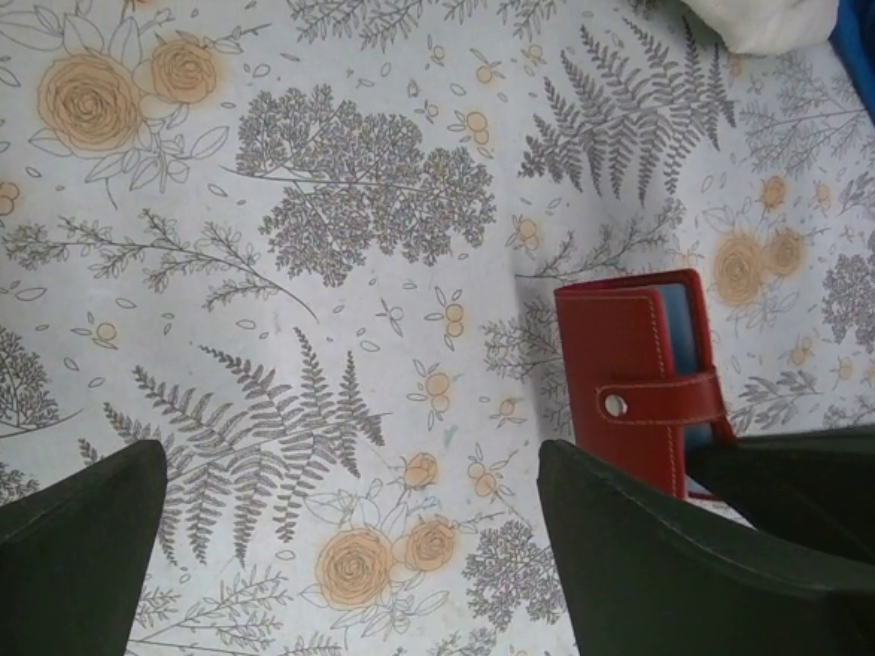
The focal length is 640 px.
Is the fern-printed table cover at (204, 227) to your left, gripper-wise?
Yes.
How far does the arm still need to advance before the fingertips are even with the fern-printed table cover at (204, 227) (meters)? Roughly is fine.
About 0.14m.
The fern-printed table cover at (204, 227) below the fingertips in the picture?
No.
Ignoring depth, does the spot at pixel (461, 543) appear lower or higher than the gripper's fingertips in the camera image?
Lower.
